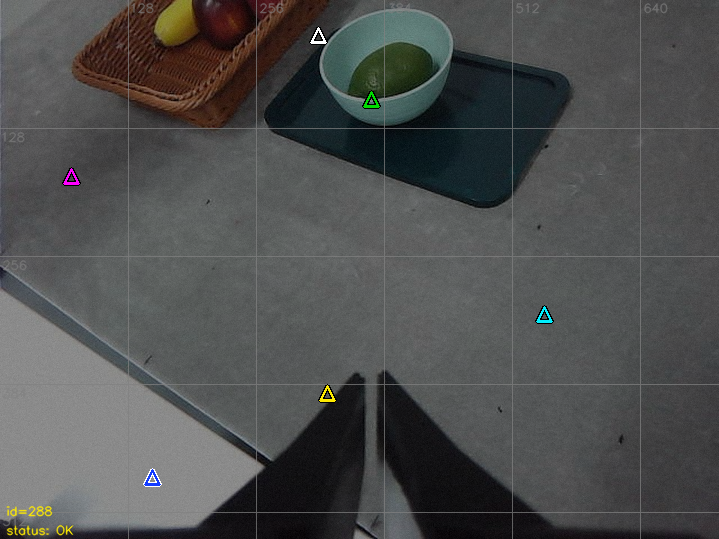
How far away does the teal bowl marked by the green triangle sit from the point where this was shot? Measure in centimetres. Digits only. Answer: 42.3
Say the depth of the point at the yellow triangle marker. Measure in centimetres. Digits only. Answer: 36.4
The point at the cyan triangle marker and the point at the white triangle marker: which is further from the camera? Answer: point at the white triangle marker
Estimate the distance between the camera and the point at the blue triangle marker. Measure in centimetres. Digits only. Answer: 35.7
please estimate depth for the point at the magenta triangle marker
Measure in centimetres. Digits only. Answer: 52.8
